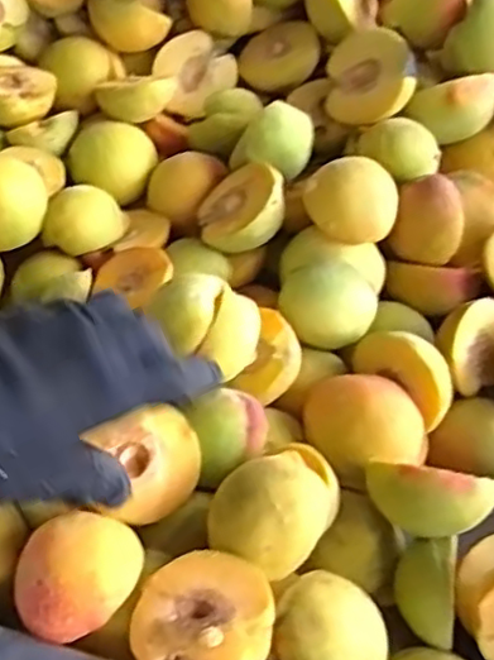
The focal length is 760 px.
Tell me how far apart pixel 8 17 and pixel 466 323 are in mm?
403

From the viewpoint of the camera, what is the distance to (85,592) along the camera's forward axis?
1.055ft

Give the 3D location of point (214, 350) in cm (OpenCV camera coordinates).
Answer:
(-1.9, 1.2, 40.6)

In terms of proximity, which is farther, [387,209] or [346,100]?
[346,100]

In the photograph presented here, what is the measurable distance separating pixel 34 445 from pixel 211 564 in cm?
10.4

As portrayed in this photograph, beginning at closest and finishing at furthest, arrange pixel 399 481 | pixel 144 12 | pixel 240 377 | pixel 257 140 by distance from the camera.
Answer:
pixel 399 481 → pixel 240 377 → pixel 257 140 → pixel 144 12

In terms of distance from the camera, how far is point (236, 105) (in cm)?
55.3

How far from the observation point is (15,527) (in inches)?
14.13

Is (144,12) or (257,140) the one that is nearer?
(257,140)

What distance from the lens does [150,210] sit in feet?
1.79

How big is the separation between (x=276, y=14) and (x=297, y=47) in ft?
0.16

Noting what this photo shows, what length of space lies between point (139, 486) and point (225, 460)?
0.05 m

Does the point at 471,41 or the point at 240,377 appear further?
the point at 471,41

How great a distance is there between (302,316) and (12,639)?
0.25 metres

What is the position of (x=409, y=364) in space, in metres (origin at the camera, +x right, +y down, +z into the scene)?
(0.090, 0.021, 0.445)

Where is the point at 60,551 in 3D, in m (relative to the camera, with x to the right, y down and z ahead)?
(-0.084, 0.100, 0.329)

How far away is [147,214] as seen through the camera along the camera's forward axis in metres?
0.55

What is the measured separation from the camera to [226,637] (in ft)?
1.01

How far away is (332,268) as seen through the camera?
1.567 ft

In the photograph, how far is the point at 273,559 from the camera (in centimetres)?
34.2

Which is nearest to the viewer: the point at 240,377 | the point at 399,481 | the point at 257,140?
the point at 399,481

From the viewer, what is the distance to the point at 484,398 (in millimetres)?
471

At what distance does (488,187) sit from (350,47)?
0.448ft
